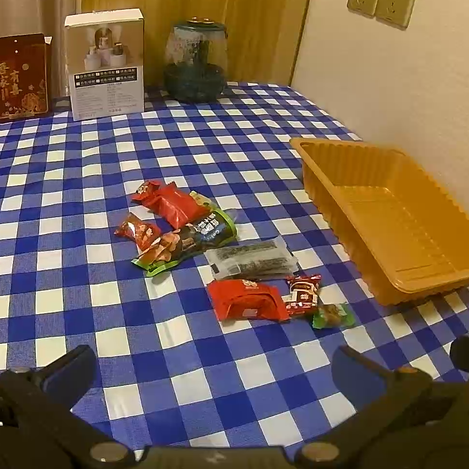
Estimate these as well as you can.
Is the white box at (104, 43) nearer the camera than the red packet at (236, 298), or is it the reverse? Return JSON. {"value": "red packet"}
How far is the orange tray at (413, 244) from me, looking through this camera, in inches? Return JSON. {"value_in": 17.2}
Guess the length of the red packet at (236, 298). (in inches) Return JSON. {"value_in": 2.7}
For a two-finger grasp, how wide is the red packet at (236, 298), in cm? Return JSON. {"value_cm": 3.5}
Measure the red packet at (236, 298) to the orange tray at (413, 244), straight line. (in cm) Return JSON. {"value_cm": 28.3}
